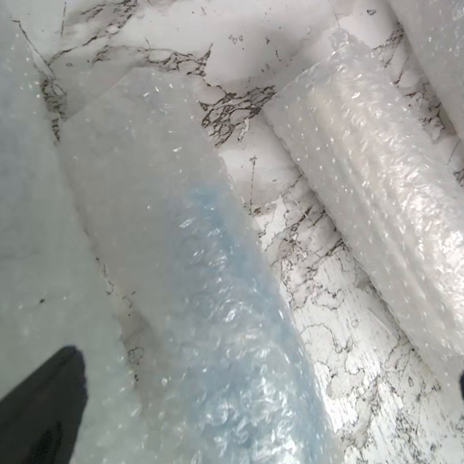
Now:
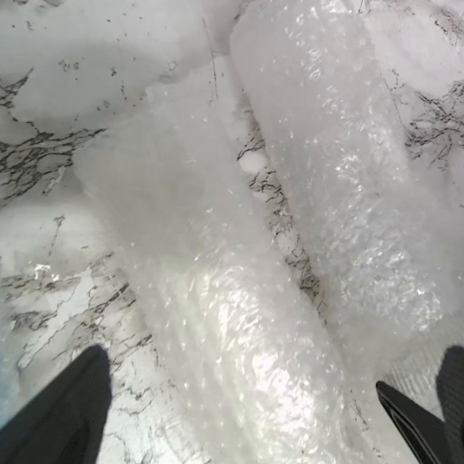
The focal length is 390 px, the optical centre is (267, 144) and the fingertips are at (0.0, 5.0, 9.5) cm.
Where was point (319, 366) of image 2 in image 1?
out of view
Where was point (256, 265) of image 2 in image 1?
[434, 165]
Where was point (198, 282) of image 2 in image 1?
[395, 180]
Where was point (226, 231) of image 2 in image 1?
[409, 139]
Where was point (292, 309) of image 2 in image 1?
out of view
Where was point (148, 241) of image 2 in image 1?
[347, 156]
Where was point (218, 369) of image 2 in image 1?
[418, 248]
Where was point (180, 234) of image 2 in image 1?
[374, 146]
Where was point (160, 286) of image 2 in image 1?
[360, 190]
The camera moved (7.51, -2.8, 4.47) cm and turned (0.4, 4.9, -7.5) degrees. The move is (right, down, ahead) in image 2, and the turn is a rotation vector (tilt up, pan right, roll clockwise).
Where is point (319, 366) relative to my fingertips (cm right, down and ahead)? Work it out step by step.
Same point in image 1: out of view, so can't triangulate
Depth ~ 17.9 cm
Right of the camera ~ 2.4 cm
Down from the camera ~ 9.6 cm
From the fingertips = (right, down, depth) - fingertips = (2.4, 9.6, 17.9) - (0.0, 5.0, 9.5) = (2.4, 4.6, 8.4) cm
Would the fingertips close on that exact spot? no
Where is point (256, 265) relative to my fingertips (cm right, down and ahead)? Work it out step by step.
Same point in image 1: (434, 165)
Lens distortion: small
With the camera's turn undone = (434, 165) rotated by (-0.4, -4.9, 7.5) degrees = (392, 186)
Parallax in x = 392 - 256 = 136 px
Pixels from centre = 392 - 267 = 125 px
Depth = (focal length * move right - pixels from centre * move ahead) / parallax = (390 * 7.51 - 125 * 4.47) / 136 = (2928.9 - 558.75) / 136 = 2370.15 / 136 = 17.4 cm
Right of the camera ~ -0.5 cm
Down from the camera ~ 5.1 cm
From the fingertips = (right, down, depth) - fingertips = (-0.5, 5.1, 17.4) - (0.0, 5.0, 9.5) = (-0.5, 0.1, 7.9) cm
Would the fingertips close on that exact spot? no
